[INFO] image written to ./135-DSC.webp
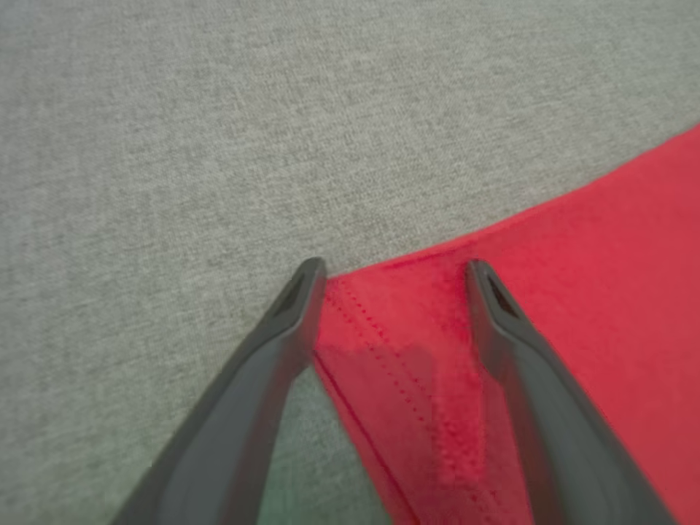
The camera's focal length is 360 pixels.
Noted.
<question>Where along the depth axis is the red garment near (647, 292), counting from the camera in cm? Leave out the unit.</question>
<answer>10</answer>
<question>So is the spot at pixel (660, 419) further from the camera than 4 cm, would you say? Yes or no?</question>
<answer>yes</answer>
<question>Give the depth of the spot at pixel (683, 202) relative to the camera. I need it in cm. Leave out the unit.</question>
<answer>11</answer>
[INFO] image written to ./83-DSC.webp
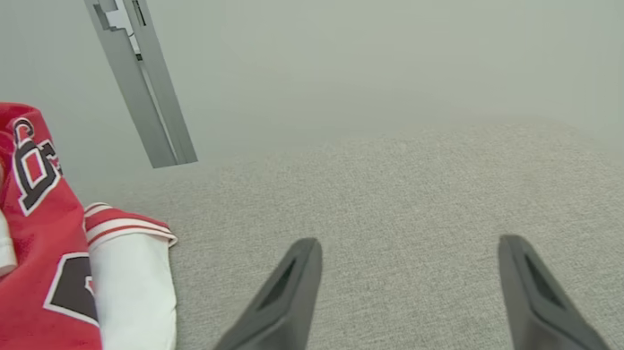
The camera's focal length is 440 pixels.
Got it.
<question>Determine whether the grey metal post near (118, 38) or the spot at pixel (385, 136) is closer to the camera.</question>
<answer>spot at pixel (385, 136)</answer>
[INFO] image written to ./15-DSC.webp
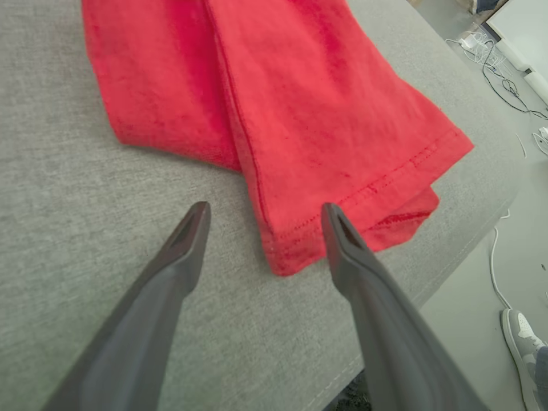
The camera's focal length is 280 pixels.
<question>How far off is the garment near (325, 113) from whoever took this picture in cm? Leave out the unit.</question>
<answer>13</answer>
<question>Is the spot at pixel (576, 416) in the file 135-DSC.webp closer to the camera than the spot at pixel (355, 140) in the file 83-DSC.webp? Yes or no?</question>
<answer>yes</answer>
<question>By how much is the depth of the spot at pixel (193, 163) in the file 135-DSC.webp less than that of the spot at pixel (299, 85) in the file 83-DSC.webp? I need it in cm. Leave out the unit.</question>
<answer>67</answer>
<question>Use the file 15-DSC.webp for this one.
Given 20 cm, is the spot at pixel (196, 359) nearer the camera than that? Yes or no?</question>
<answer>yes</answer>
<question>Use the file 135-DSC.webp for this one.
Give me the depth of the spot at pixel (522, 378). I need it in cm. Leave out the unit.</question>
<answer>7</answer>
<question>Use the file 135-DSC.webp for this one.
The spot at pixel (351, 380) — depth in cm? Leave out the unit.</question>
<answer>9</answer>
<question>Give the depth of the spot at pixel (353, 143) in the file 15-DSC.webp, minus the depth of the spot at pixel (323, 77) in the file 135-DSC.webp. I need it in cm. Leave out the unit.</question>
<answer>2</answer>
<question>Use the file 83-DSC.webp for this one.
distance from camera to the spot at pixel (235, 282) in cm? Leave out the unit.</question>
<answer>30</answer>
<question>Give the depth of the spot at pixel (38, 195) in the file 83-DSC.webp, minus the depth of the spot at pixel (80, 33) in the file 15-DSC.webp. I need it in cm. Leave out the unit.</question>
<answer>18</answer>
